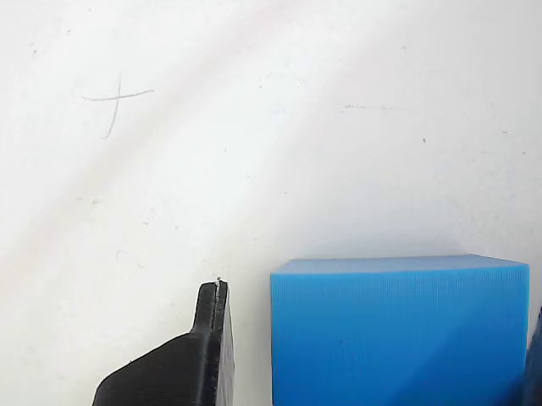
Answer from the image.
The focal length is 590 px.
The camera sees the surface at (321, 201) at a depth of 17.0cm.
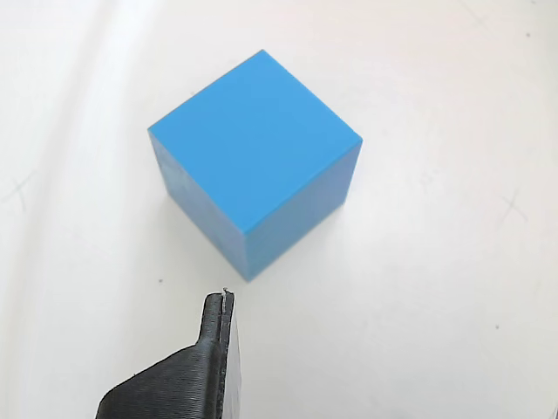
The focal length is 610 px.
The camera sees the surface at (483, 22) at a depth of 29.6cm.
